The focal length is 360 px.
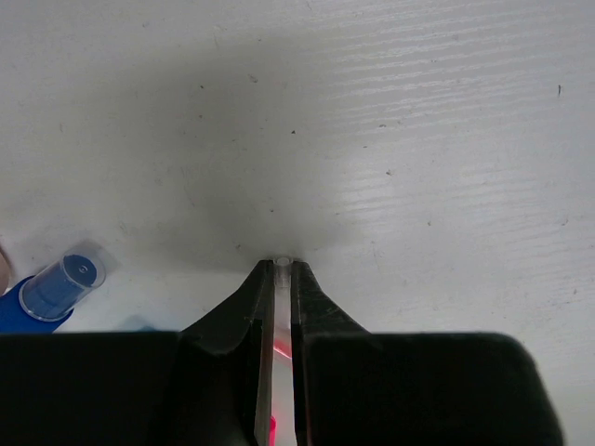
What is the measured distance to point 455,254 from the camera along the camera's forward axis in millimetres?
148

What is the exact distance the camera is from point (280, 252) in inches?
5.77

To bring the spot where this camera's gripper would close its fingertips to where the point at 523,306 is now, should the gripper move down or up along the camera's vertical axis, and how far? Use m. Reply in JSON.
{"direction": "down", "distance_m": 0.019}

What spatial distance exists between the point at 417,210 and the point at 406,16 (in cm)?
6.6

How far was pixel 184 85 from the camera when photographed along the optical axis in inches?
4.50

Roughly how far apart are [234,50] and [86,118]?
0.178ft

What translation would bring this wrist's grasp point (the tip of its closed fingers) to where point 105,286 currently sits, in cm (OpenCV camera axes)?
(-7.7, 0.9, 0.4)

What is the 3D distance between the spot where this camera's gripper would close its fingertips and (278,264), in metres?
0.004

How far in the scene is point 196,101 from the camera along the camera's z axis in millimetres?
117

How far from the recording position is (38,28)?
0.106m

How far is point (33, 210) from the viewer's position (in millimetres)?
135

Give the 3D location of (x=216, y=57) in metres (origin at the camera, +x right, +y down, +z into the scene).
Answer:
(-0.026, -0.052, 0.110)

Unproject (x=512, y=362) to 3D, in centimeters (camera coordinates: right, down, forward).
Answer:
(1.9, 1.2, 3.3)

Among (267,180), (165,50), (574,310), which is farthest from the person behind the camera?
(574,310)

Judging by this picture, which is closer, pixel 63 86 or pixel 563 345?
pixel 63 86

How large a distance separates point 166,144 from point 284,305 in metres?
0.082

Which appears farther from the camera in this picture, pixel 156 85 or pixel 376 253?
pixel 376 253

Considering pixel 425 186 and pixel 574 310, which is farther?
pixel 574 310

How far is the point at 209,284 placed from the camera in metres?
0.154

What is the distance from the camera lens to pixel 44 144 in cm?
12.3

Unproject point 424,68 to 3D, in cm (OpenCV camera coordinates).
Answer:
(3.9, -5.0, 11.3)

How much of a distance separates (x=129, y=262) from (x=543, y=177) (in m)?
0.163

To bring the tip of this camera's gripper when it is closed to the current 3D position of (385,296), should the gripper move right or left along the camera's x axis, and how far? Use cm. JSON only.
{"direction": "right", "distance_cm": 4.3}

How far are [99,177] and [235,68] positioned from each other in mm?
63

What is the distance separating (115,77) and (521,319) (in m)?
0.192

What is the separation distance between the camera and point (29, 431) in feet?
0.096

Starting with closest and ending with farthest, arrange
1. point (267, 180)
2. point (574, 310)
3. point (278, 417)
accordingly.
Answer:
point (267, 180) < point (574, 310) < point (278, 417)
